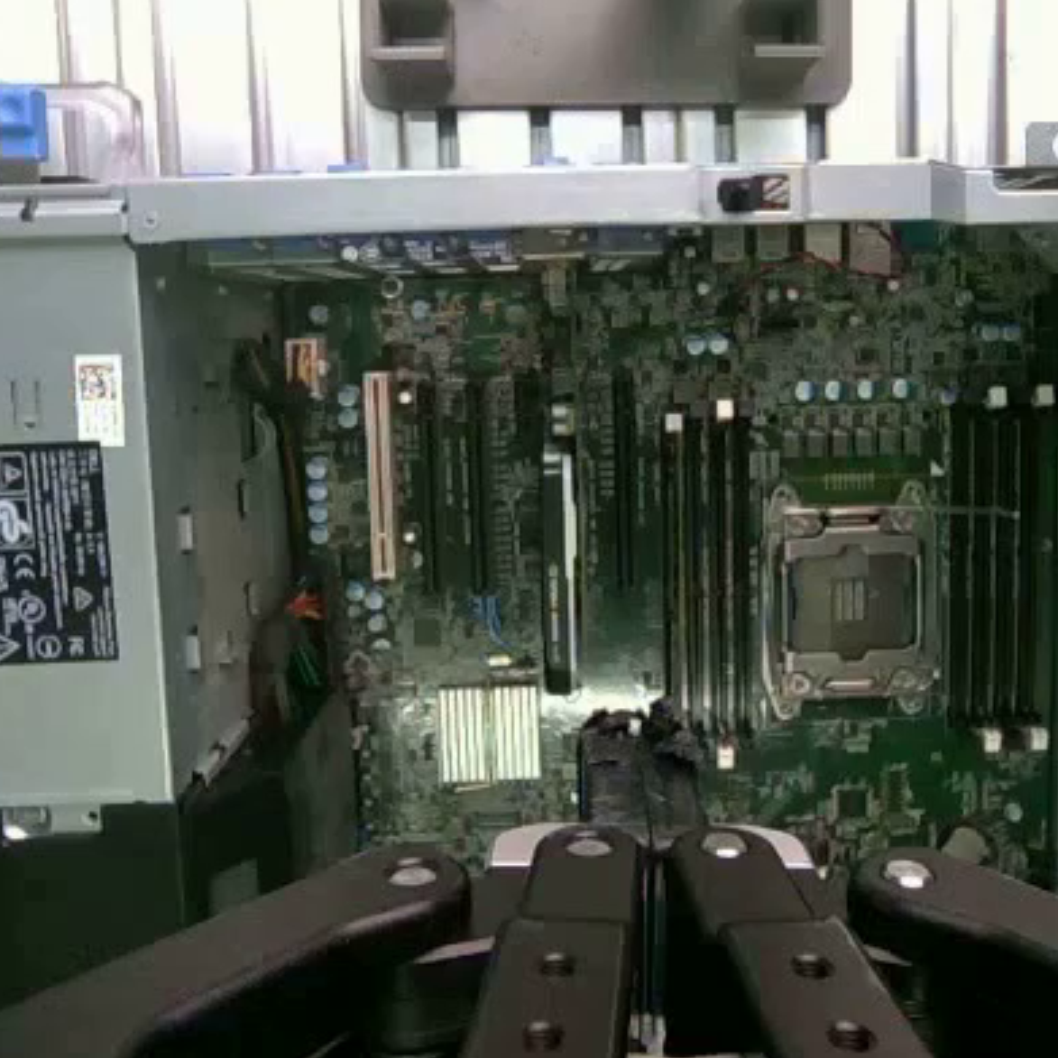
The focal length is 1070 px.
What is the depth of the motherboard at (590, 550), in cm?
29.3
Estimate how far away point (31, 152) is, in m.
0.241
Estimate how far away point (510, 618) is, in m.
0.295
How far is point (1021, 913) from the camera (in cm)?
9.5
